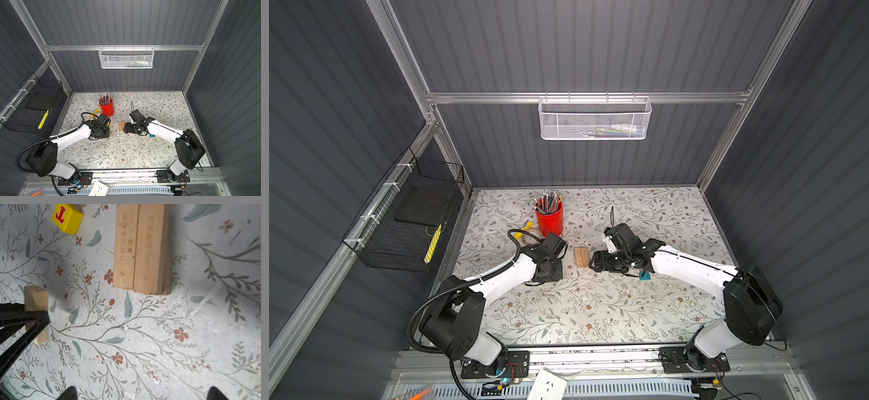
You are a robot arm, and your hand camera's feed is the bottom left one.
To grasp the yellow cube @ [67, 216], what opening width is needed (centimeters)? approximately 3 cm
How far away from the viewer does the yellow cube @ [67, 216] sit (centimeters)? approximately 21 cm
